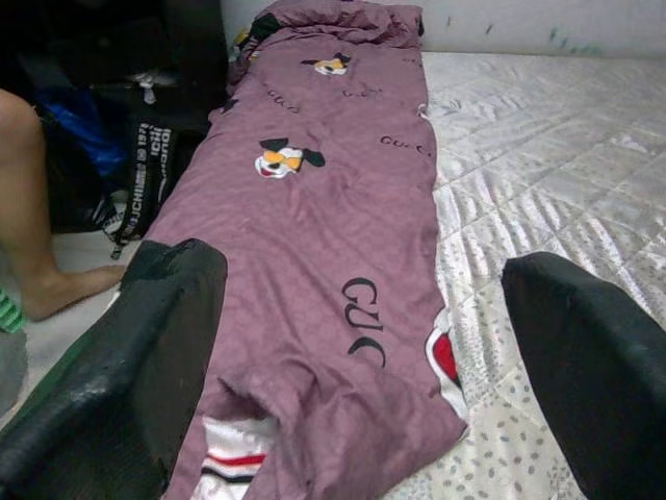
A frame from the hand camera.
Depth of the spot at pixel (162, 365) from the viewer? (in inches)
The camera is 2.6 in from the spot at pixel (162, 365).
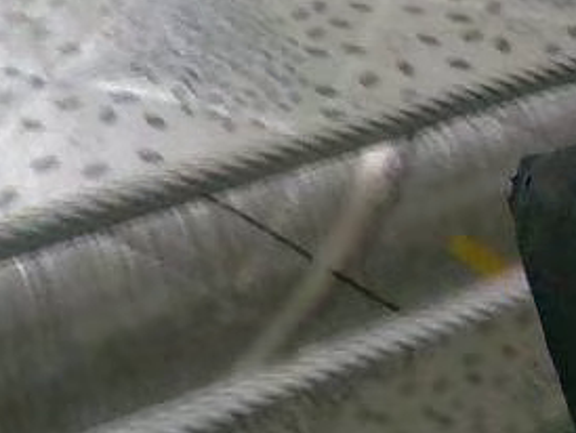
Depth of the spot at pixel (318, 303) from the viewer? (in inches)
The camera is 11.2 in from the spot at pixel (318, 303).
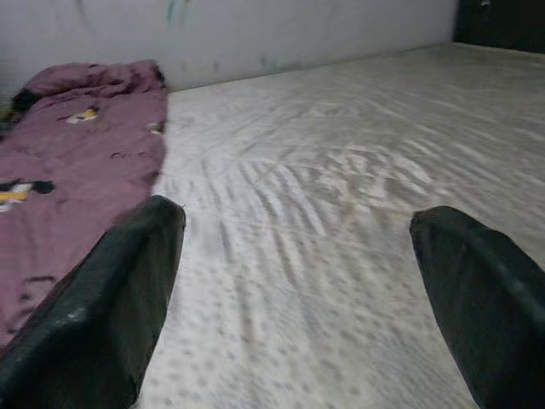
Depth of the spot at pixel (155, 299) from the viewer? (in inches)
The camera is 3.1 in from the spot at pixel (155, 299).
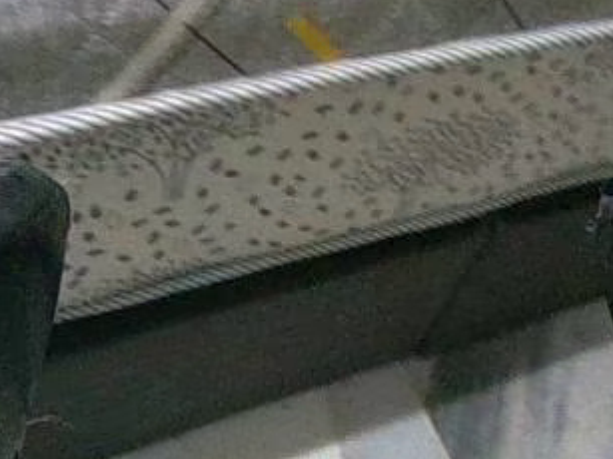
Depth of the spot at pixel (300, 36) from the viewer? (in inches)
The camera is 13.2 in from the spot at pixel (300, 36).
